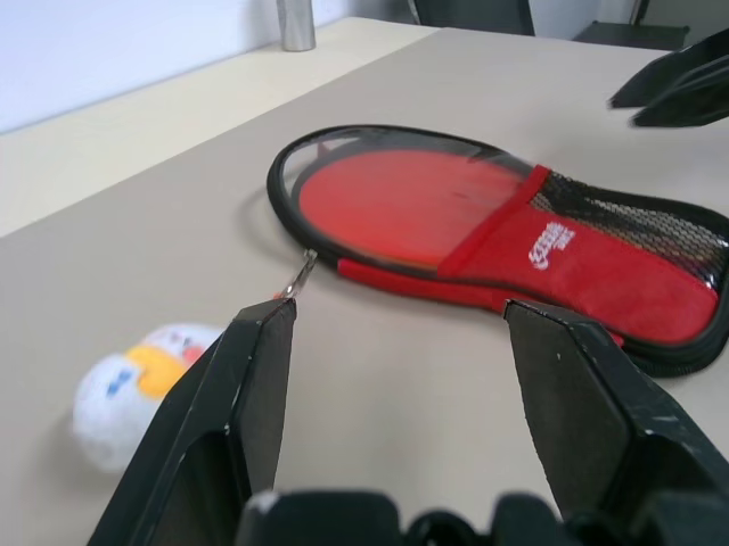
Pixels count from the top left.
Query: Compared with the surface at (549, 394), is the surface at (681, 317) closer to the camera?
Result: no
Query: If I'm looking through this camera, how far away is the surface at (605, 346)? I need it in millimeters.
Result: 73 millimeters
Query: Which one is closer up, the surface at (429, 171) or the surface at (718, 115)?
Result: the surface at (718, 115)
